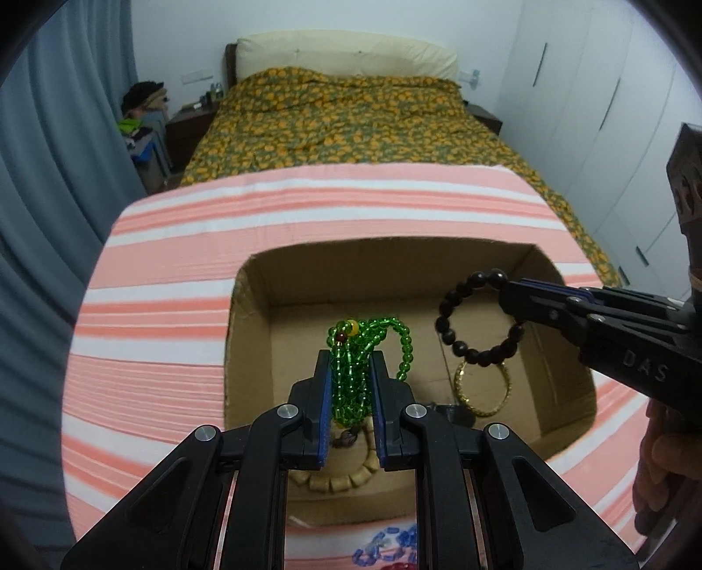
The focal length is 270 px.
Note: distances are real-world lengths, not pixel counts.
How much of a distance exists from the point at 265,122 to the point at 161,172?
3.309 ft

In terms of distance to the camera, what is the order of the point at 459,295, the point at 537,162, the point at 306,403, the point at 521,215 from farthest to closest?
the point at 537,162 → the point at 521,215 → the point at 459,295 → the point at 306,403

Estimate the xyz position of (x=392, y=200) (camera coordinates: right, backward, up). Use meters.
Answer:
(0.068, -0.396, 0.137)

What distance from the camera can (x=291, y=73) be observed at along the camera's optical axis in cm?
126.4

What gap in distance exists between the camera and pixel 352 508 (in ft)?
0.483

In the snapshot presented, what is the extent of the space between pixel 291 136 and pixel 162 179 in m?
1.239

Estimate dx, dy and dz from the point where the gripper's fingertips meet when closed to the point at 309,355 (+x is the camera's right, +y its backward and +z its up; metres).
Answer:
(-0.036, -0.119, -0.027)

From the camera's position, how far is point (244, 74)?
1.307 metres

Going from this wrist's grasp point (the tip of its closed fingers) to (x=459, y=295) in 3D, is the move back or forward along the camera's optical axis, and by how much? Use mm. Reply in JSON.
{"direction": "forward", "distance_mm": 29}

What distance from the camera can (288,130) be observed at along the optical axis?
3.859 ft

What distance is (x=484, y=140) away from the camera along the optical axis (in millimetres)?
1291

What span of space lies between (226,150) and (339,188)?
0.944 meters

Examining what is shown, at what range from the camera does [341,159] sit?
3.267 ft

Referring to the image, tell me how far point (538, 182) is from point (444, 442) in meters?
1.505

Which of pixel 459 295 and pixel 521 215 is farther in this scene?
pixel 521 215

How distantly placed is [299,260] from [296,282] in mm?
31

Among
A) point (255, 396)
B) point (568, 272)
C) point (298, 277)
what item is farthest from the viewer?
point (568, 272)

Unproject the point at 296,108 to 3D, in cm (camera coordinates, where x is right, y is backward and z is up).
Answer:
(-30.9, -133.4, 108.2)

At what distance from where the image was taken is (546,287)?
12.3cm

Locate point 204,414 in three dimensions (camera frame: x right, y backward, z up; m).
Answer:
(-0.134, -0.209, -0.116)

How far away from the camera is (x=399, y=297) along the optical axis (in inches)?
11.10

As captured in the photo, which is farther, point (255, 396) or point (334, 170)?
point (334, 170)

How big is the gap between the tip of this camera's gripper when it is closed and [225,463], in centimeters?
8.0

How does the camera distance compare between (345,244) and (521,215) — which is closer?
(345,244)

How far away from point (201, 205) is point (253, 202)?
9.2cm

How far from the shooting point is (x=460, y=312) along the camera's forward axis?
28.6 centimetres

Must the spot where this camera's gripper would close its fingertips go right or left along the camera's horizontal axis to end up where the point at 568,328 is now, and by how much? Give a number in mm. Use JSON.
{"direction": "right", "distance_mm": 90}
